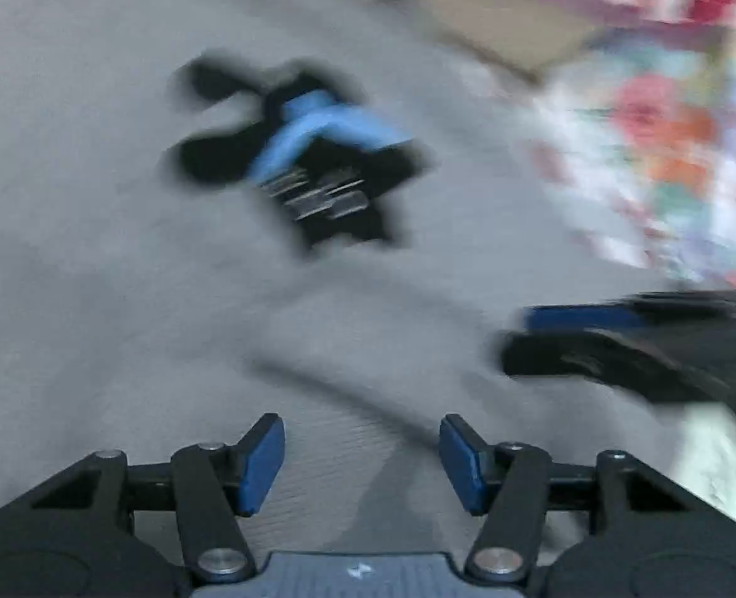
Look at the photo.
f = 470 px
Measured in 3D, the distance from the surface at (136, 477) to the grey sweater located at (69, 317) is 10.8 centimeters.
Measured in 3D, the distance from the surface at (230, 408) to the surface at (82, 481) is 11.2 centimeters.
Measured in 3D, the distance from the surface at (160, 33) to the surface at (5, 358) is 26.1 centimeters.
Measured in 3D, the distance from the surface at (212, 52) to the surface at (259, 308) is 21.1 centimeters.
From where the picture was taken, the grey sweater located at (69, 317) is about 16.0 centimeters away.
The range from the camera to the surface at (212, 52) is 30.0 centimeters.
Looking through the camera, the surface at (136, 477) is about 8.4 centimeters away.
